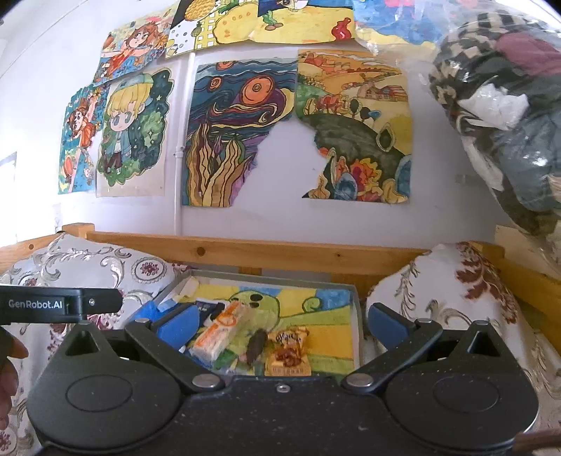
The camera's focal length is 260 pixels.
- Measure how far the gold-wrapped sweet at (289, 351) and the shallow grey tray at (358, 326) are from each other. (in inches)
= 4.5
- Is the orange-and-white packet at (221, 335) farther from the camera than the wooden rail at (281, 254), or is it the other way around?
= wooden rail
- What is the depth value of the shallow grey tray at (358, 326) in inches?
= 14.9
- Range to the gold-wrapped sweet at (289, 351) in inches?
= 13.7
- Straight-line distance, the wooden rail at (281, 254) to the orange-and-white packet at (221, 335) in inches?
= 8.3
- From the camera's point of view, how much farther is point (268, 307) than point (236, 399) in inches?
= 16.5
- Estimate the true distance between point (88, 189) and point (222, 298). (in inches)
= 22.2
